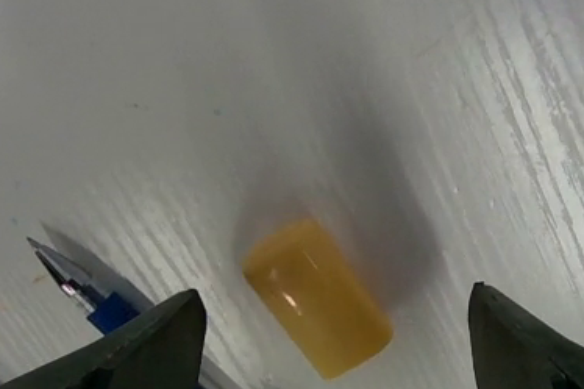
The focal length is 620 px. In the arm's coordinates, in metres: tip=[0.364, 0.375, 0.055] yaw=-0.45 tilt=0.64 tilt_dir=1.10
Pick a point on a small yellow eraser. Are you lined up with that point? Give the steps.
Small yellow eraser: at (300, 274)
Where the gripper would land if lowered straight down: (336, 288)
Error right in the image ~ -0.008 m
Error up in the image ~ 0.004 m
Image right, in the arm's axes = (cos(yaw), sin(yaw)) = (cos(-0.45), sin(-0.45)) = (0.900, -0.435)
Image up, in the arm's axes = (-sin(yaw), cos(yaw)) = (0.435, 0.900)
Move = error right * image right + error up * image up = -0.008 * (0.900, -0.435) + 0.004 * (0.435, 0.900) = (-0.005, 0.007) m
New position = tip + move = (0.364, 0.375) + (-0.005, 0.007) = (0.359, 0.382) m
Length of the move = sqrt((-0.005)**2 + 0.007**2) = 0.009 m
Lined up (within 0.02 m)? 0.009 < 0.02, so yes
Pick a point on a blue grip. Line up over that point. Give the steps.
Blue grip: at (113, 313)
Where the gripper would land if lowered straight down: (336, 288)
Error right in the image ~ -0.061 m
Error up in the image ~ -0.009 m
Image right, in the arm's axes = (cos(yaw), sin(yaw)) = (cos(-0.45), sin(-0.45)) = (0.900, -0.435)
Image up, in the arm's axes = (-sin(yaw), cos(yaw)) = (0.435, 0.900)
Move = error right * image right + error up * image up = -0.061 * (0.900, -0.435) + (-0.009) * (0.435, 0.900) = (-0.059, 0.018) m
New position = tip + move = (0.364, 0.375) + (-0.059, 0.018) = (0.305, 0.393) m
Length of the move = sqrt((-0.059)**2 + 0.018**2) = 0.062 m
Lined up to begin with (within 0.02 m)? 0.062 >= 0.02, so no
